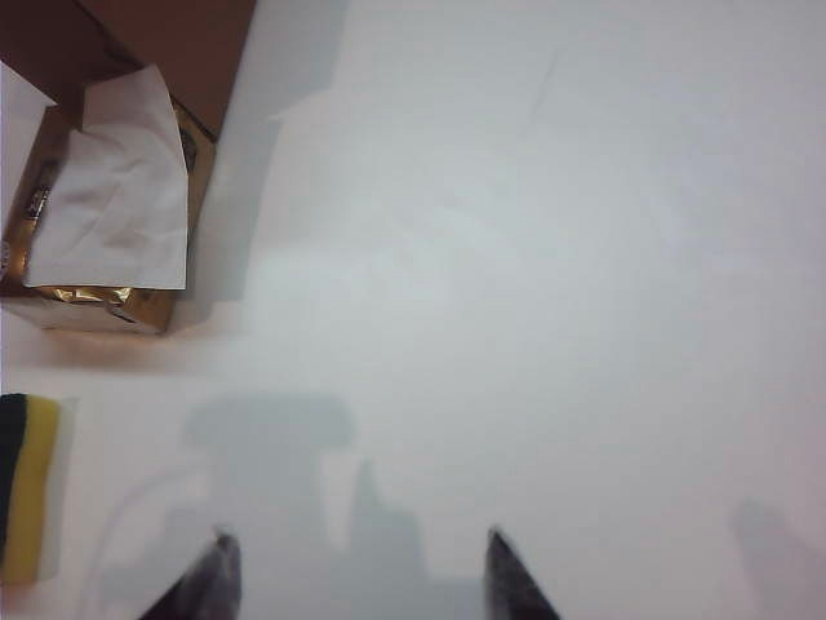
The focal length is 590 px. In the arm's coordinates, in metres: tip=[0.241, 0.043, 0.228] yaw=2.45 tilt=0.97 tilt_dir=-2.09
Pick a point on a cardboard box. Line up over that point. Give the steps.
Cardboard box: pixel (67, 45)
Where the gripper would land: (511, 553)
Gap right in the picture ≈ -0.224 m
Gap up in the picture ≈ 0.257 m
Picture right, in the arm's axes = (cos(yaw), sin(yaw)) = (cos(2.45), sin(2.45)) = (-0.770, 0.638)
Picture up, in the arm's axes = (-sin(yaw), cos(yaw)) = (-0.638, -0.770)
Move = gap right × picture right + gap up × picture up = -0.224 × (-0.770, 0.638) + 0.257 × (-0.638, -0.770) = (0.009, -0.341) m
New position = tip + move = (0.241, 0.043) + (0.009, -0.341) = (0.250, -0.298) m
Length of the move = √(0.009² + (-0.341)²) = 0.341 m
Lined up before moving (within 0.02 m)? 0.341 ≥ 0.02, so no
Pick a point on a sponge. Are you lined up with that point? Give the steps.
Sponge: pixel (27, 416)
Where the gripper would land: (511, 553)
Gap right in the picture ≈ -0.273 m
Gap up in the picture ≈ 0.068 m
Picture right, in the arm's axes = (cos(yaw), sin(yaw)) = (cos(2.45), sin(2.45)) = (-0.770, 0.638)
Picture up, in the arm's axes = (-sin(yaw), cos(yaw)) = (-0.638, -0.770)
Move = gap right × picture right + gap up × picture up = -0.273 × (-0.770, 0.638) + 0.068 × (-0.638, -0.770) = (0.167, -0.227) m
New position = tip + move = (0.241, 0.043) + (0.167, -0.227) = (0.408, -0.184) m
Length of the move = √(0.167² + (-0.227)²) = 0.282 m
Lined up (within 0.02 m)? 0.282 ≥ 0.02, so no
